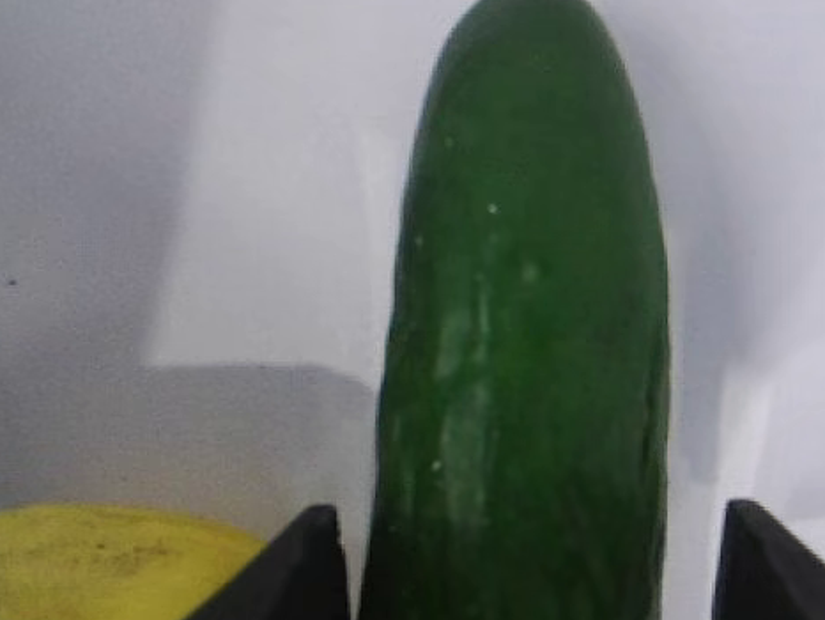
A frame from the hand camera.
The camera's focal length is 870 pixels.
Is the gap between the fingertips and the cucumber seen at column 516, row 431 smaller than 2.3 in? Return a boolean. true
